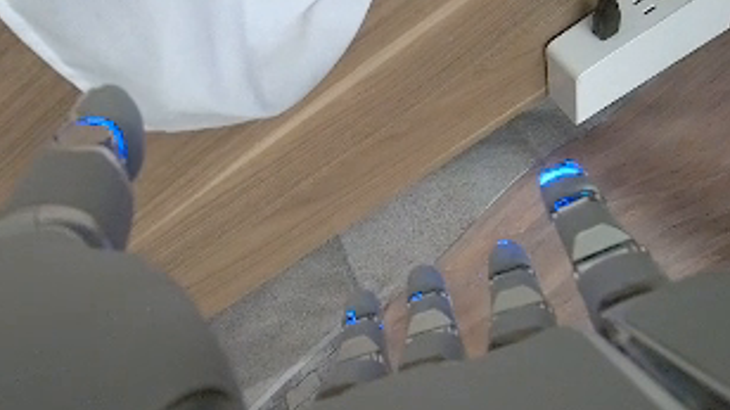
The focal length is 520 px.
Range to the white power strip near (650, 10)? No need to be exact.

Approximately 19 in.

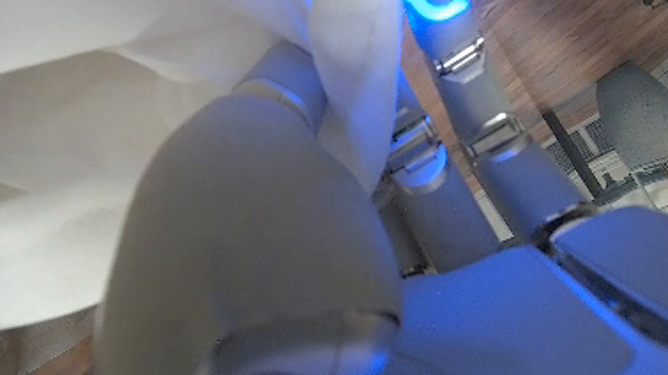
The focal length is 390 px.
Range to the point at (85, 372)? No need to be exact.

Approximately 25 in.

